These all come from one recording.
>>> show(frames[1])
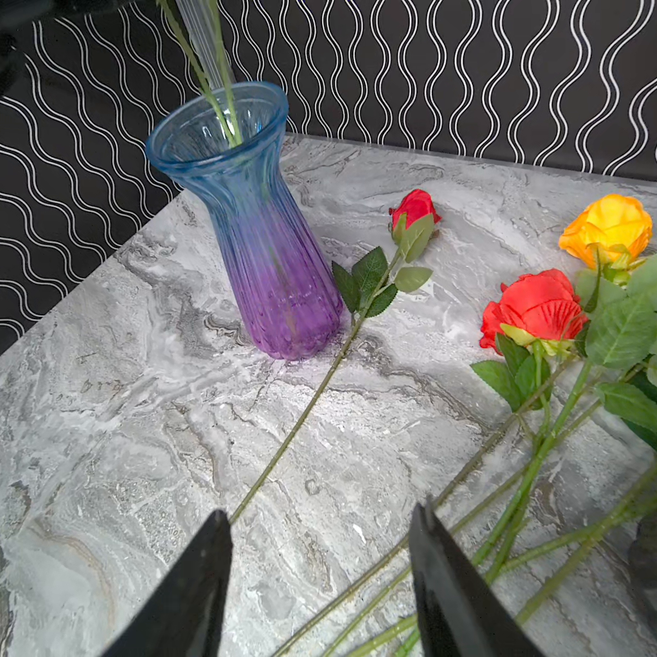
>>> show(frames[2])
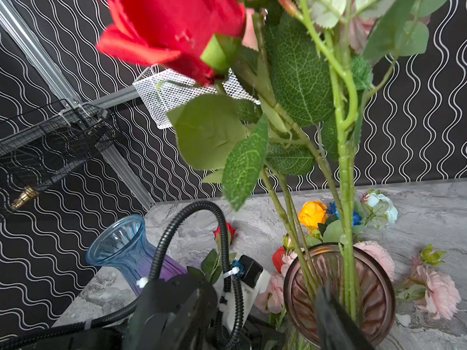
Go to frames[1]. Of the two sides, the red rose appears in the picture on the right.
